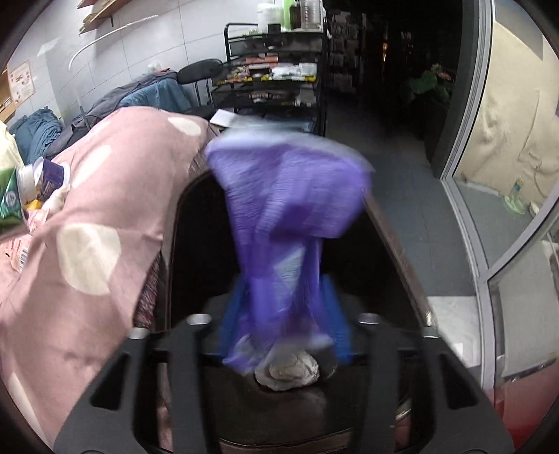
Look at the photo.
From where the picture was taken, point [245, 333] is about 3.6 in away.
From the viewpoint of this photo, point [344, 102] is 90.6 in away.
The distance of point [232, 254] from point [245, 333] is about 10.5 in.
Looking at point [340, 100] and point [215, 59], the one further back is point [340, 100].
Seen from the camera, point [448, 129] lies at a depth of 39.4 in.
Measured in 3D, the distance from point [340, 100] to point [194, 306] is 112.0 in.
Along the viewing axis, point [232, 254] lies beyond point [194, 306] by 5.9 in.
The direct distance between point [448, 129] and point [344, 102] works out to 63.7 in.
